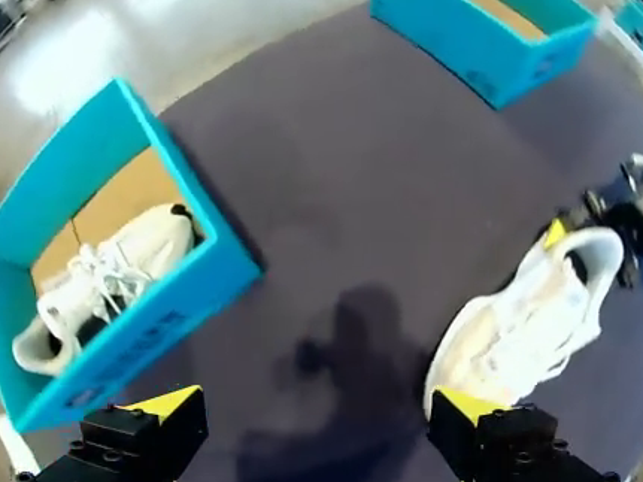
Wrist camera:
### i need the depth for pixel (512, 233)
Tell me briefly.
The camera is separated from pixel (512, 233) by 35.0 cm.

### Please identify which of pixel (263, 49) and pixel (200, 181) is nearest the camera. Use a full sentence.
Pixel (263, 49) and pixel (200, 181) differ in depth, and the closer of them is pixel (200, 181).

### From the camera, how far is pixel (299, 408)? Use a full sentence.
Seen from the camera, pixel (299, 408) lies at a depth of 31.1 cm.

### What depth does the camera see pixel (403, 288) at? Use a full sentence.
The distance from the camera to pixel (403, 288) comes out to 34.1 cm.

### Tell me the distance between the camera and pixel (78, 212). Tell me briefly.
The camera depth at pixel (78, 212) is 40.3 cm.

